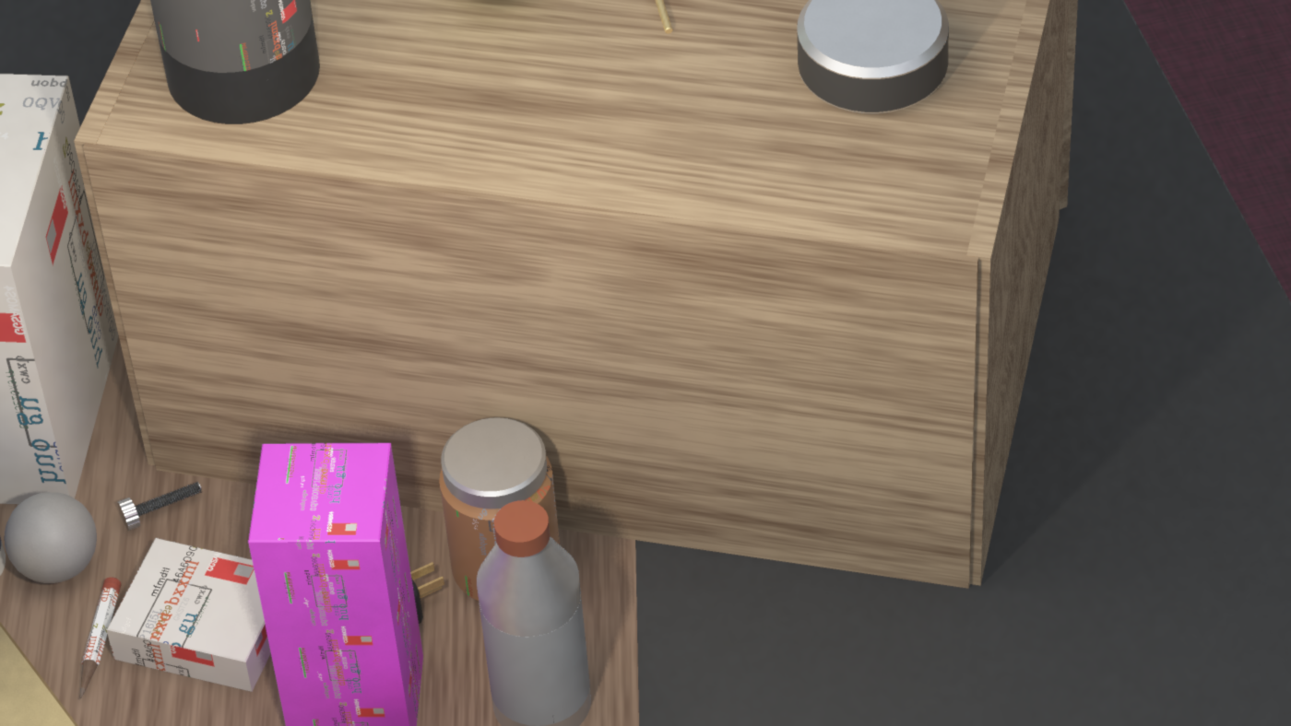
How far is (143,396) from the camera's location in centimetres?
218.5

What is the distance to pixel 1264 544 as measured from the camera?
2153mm

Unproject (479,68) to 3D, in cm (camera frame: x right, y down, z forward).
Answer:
(-9.5, -16.8, 206.0)

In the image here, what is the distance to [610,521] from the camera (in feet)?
7.13

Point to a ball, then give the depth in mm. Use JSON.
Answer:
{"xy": [50, 537], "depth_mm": 2140}

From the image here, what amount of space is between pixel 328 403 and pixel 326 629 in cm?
19.8

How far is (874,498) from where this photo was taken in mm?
2100

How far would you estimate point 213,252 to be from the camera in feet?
6.80

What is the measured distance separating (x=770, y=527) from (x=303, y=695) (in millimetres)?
300

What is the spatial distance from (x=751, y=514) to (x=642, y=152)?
253mm

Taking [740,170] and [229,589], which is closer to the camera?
[740,170]

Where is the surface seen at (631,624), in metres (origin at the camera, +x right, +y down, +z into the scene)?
(-0.008, 0.155, 2.135)

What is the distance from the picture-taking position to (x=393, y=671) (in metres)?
2.02

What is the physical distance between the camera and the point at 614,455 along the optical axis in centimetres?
212.5

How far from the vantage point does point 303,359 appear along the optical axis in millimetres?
2125

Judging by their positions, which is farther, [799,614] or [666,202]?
[799,614]

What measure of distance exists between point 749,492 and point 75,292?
0.43m
